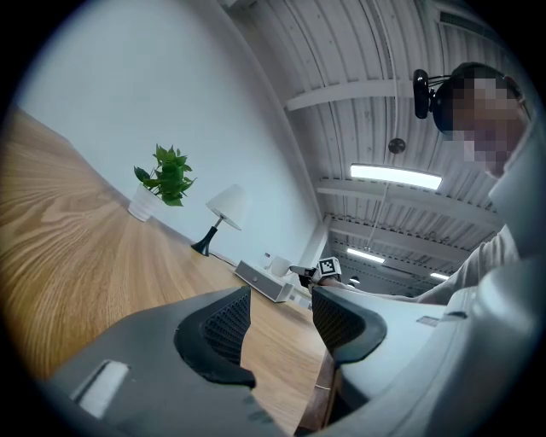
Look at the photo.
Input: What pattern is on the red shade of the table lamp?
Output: The lampshade is white, not red, and looks plain.
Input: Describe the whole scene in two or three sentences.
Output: A fisheye camera looks past the two dark, ridged fingers of a gripper at a wood-grain table holding a green plant in a white pot, a table lamp and a few items farther back. A person with a blurred-out face and black headgear is on the right. Overhead is a pale ribbed ceiling with beams and bright rectangular lights.
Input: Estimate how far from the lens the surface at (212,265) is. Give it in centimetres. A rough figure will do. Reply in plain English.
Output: The picture puts the surface at (212,265) at a depth of 47 centimetres.
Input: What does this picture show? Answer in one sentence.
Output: A gripper's wide-angle view shows a wooden tabletop with a potted plant and a lamp on it, and a person off to the right.
